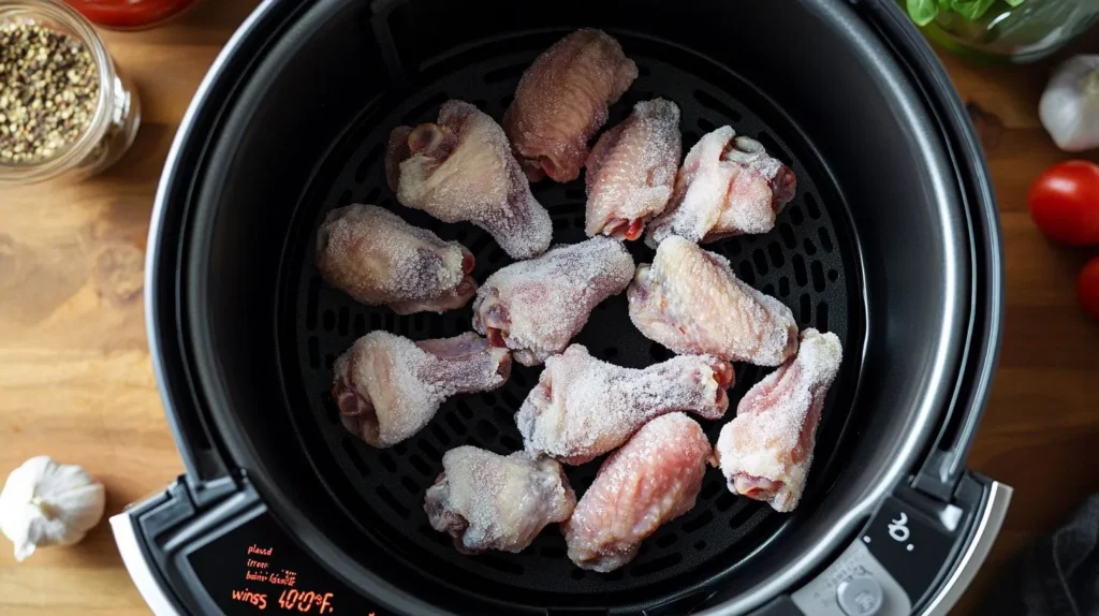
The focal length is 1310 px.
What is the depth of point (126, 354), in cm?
52.9
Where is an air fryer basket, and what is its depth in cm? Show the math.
Location: (611, 335)
Opposite edges: (304, 431), (839, 203)
Size in pixels = √((839 − 304)² + (431 − 203)²) = 582 px
Physical size ≈ 23.0 cm
Distance from the camera = focal length × physical size / size in pixels = 1310 × 23.0 / 582 = 51.8 cm
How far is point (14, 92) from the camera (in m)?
0.521
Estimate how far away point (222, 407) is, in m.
0.419
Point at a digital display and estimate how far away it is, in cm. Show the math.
Location: (272, 575)
Opposite edges: (192, 554), (387, 615)
Size in pixels = √((387 − 192)² + (615 − 554)²) = 204 px
Physical size ≈ 6.4 cm
Distance from the camera = focal length × physical size / size in pixels = 1310 × 6.4 / 204 = 41.1 cm
